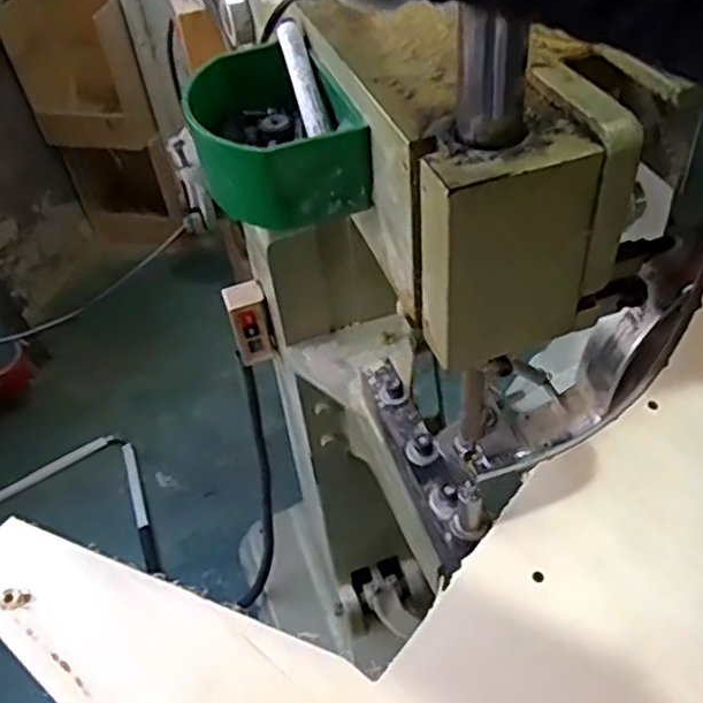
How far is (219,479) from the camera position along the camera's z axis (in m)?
1.798

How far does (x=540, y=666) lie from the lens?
1.767 ft

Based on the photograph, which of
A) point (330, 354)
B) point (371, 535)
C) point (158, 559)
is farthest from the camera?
point (158, 559)

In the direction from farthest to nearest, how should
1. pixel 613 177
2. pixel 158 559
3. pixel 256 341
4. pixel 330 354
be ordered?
1. pixel 158 559
2. pixel 256 341
3. pixel 330 354
4. pixel 613 177

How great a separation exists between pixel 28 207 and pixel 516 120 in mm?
2167

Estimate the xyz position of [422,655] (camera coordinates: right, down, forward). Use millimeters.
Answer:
(53, 225, 546)

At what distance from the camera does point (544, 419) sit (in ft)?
1.808

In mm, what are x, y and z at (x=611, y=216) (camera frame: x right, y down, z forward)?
(131, -68, 371)

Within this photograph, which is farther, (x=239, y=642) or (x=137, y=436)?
(x=137, y=436)

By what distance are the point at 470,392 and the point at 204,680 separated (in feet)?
0.959

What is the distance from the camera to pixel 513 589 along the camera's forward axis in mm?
569

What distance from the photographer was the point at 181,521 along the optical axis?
1723 mm

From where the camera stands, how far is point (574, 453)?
633mm

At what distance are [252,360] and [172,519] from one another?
85.9 centimetres

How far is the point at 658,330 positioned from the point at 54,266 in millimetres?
2176

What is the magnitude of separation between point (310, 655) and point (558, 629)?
188mm

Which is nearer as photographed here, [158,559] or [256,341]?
[256,341]

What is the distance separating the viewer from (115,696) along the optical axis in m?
0.542

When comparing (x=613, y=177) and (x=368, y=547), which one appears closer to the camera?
(x=613, y=177)

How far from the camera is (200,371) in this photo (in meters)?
1.989

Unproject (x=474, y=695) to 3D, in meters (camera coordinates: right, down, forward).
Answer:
(0.088, 0.246, 0.527)

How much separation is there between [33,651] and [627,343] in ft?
1.618

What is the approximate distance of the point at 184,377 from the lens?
1.989 metres
